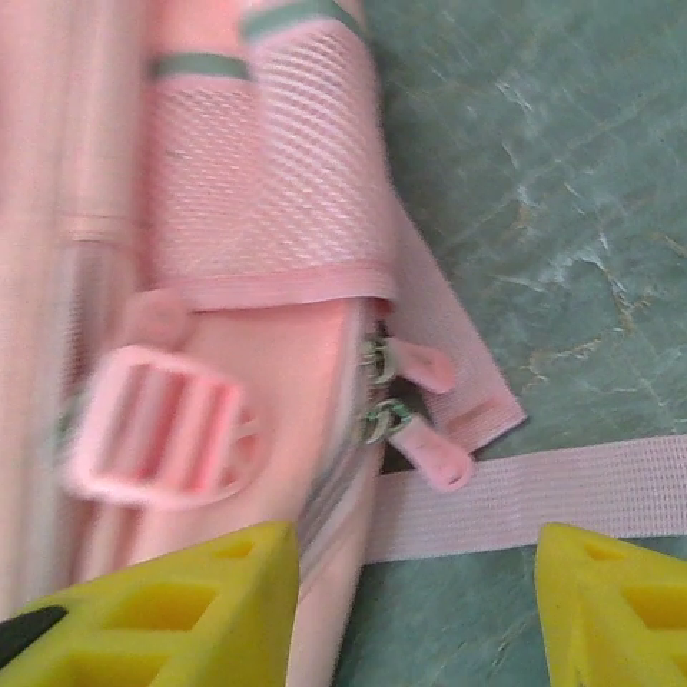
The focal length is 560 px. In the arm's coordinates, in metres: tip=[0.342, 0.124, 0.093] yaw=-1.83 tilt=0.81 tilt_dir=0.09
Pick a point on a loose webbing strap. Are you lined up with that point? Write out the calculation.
Loose webbing strap: at (598, 493)
Spot straight below the gripper: (508, 532)
Gap right in the image ~ 0.026 m
Gap up in the image ~ 0.011 m
Image right, in the arm's axes = (cos(yaw), sin(yaw)) = (cos(-1.83), sin(-1.83)) = (-0.256, -0.967)
Image up, in the arm's axes = (-sin(yaw), cos(yaw)) = (0.967, -0.256)
Move = gap right * image right + gap up * image up = 0.026 * (-0.256, -0.967) + 0.011 * (0.967, -0.256) = (0.004, -0.028) m
Target = tip + move = (0.342, 0.124) + (0.004, -0.028) = (0.346, 0.096) m
Length of the move = sqrt(0.004**2 + (-0.028)**2) = 0.028 m
Lined up (within 0.02 m)? 0.028 >= 0.02, so no
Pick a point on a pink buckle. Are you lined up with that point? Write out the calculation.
Pink buckle: at (161, 430)
Spot straight below the gripper: (508, 532)
Gap right in the image ~ -0.064 m
Gap up in the image ~ 0.024 m
Image right, in the arm's axes = (cos(yaw), sin(yaw)) = (cos(-1.83), sin(-1.83)) = (-0.256, -0.967)
Image up, in the arm's axes = (-sin(yaw), cos(yaw)) = (0.967, -0.256)
Move = gap right * image right + gap up * image up = -0.064 * (-0.256, -0.967) + 0.024 * (0.967, -0.256) = (0.040, 0.056) m
Target = tip + move = (0.342, 0.124) + (0.040, 0.056) = (0.382, 0.180) m
Length of the move = sqrt(0.040**2 + 0.056**2) = 0.069 m
Lined up (within 0.02 m)? 0.069 >= 0.02, so no
